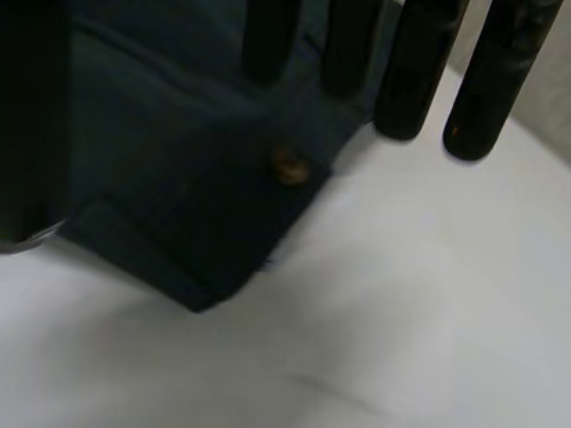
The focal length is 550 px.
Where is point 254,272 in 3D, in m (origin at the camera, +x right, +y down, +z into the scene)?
(-0.013, 0.024, 0.229)

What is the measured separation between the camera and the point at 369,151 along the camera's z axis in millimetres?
369

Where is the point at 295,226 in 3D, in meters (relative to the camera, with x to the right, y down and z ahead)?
(0.005, 0.006, 0.267)

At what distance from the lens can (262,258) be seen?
0.238 m

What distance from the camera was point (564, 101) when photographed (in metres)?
0.597

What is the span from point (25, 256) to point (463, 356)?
193 mm

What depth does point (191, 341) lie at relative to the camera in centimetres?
18.8

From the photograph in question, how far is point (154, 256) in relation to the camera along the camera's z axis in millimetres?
207

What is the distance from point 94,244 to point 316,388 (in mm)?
96

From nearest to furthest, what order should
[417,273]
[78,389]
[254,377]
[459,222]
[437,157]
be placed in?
[78,389]
[254,377]
[417,273]
[459,222]
[437,157]

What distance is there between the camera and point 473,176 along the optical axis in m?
0.430

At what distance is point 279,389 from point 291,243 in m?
0.080

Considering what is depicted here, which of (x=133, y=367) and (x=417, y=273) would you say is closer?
(x=133, y=367)

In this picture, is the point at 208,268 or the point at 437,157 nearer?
the point at 208,268

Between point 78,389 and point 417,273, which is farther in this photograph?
point 417,273

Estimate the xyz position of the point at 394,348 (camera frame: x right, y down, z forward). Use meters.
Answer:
(0.047, 0.058, 0.237)

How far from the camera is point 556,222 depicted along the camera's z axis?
450 mm

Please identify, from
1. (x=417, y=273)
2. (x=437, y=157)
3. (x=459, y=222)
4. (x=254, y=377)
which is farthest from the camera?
(x=437, y=157)

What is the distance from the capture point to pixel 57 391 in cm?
15.2

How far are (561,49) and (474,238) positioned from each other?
353 mm

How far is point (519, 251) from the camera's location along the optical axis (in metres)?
0.371

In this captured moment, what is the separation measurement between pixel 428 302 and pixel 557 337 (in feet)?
0.311

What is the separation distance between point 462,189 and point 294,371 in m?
0.247
